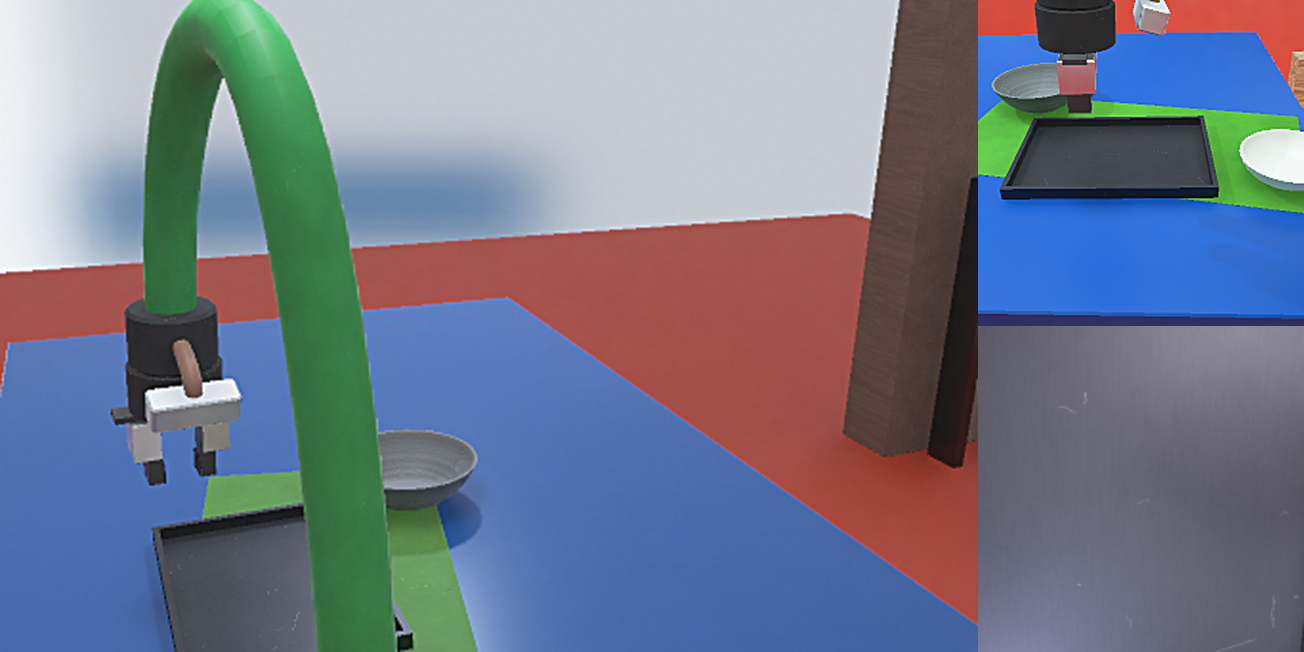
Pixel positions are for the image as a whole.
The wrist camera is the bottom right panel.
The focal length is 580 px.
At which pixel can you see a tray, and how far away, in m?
(1055, 434), 0.205 m

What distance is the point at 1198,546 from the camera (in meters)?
0.208

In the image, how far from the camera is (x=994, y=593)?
0.229 m

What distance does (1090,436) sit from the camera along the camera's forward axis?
20.2 centimetres

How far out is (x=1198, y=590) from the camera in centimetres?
21.3

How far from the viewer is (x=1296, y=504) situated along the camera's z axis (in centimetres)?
19.5

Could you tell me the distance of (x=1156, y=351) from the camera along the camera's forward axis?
0.618 ft
